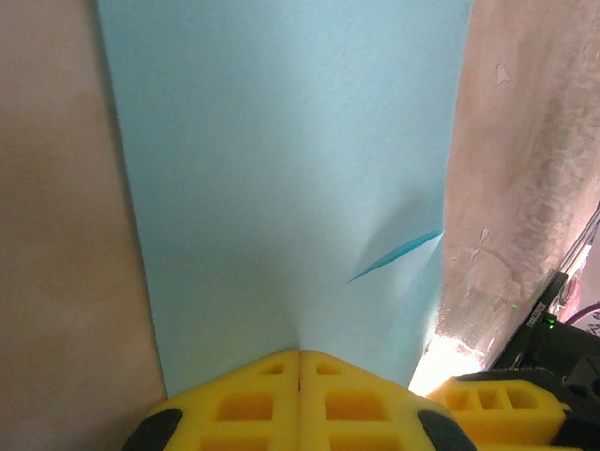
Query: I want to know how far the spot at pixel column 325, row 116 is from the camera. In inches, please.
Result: 3 inches
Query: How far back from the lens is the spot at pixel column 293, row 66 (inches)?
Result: 3 inches
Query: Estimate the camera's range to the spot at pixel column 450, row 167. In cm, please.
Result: 13 centimetres
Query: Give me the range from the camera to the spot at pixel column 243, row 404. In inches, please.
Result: 3 inches
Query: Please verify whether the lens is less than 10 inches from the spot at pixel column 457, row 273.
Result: Yes
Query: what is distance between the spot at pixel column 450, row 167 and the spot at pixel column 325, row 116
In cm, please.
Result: 7 centimetres
